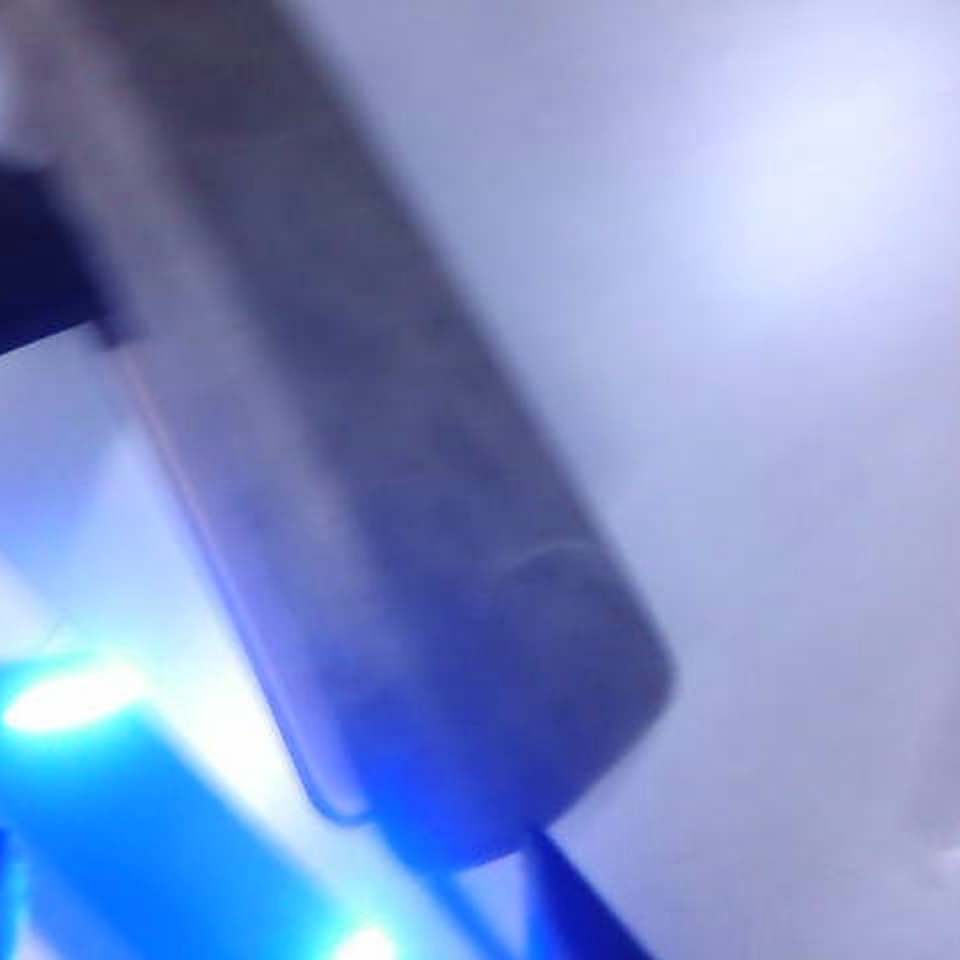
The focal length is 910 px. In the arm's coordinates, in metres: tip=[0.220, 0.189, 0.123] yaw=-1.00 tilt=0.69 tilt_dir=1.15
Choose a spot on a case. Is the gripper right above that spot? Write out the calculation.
Case: at (505, 663)
Going straight down, the gripper lands at: (480, 690)
Error right in the picture: about 0.004 m
Error up in the picture: about 0.005 m
Picture right, in the arm's axes = (cos(yaw), sin(yaw)) = (cos(-1.00), sin(-1.00)) = (0.540, -0.841)
Picture up, in the arm's axes = (-sin(yaw), cos(yaw)) = (0.841, 0.540)
Move = error right * picture right + error up * picture up = 0.004 * (0.540, -0.841) + 0.005 * (0.841, 0.540) = (0.006, -0.001) m
Target = tip + move = (0.220, 0.189) + (0.006, -0.001) = (0.226, 0.188) m
Distance to move = sqrt(0.006^2 + (-0.001)^2) = 0.006 m
Lined up (within 0.02 m)? 0.006 < 0.02, so yes
